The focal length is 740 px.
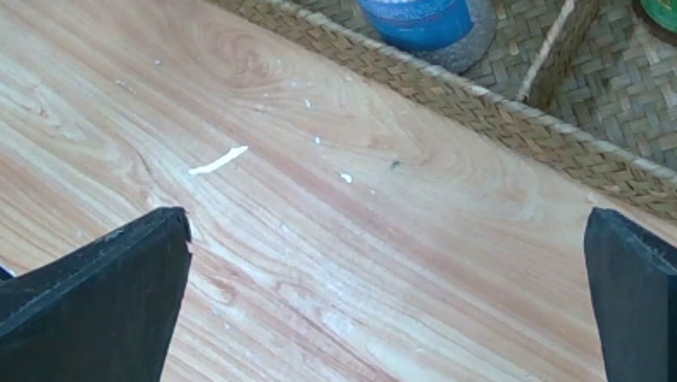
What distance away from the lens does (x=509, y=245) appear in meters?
0.34

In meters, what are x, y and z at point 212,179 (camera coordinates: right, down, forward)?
(-0.065, -0.007, 0.398)

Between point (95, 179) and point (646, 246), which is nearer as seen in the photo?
point (646, 246)

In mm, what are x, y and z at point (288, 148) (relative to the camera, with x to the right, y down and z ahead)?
(-25, -23, 389)

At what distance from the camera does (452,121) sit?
366mm

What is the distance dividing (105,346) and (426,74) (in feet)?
0.73

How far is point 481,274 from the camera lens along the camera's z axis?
346 millimetres

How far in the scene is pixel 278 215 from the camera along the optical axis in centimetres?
38.3

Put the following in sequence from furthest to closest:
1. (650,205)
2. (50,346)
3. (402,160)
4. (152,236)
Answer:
1. (402,160)
2. (650,205)
3. (152,236)
4. (50,346)

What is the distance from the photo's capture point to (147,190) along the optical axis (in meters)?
0.41

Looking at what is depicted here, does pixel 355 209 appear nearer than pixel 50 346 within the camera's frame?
No

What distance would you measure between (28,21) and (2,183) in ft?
0.33

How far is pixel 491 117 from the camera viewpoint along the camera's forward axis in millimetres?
316

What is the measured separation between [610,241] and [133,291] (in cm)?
8.1

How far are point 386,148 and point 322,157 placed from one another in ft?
0.11

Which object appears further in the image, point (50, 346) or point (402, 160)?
point (402, 160)

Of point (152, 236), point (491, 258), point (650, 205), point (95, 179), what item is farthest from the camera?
point (95, 179)

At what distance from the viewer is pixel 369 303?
360 mm

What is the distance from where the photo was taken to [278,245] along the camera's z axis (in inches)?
14.96

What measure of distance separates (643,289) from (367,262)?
0.842ft

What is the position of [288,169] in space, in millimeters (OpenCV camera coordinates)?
(-25, -12, 387)

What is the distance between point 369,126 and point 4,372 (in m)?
0.30

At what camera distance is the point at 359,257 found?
366mm
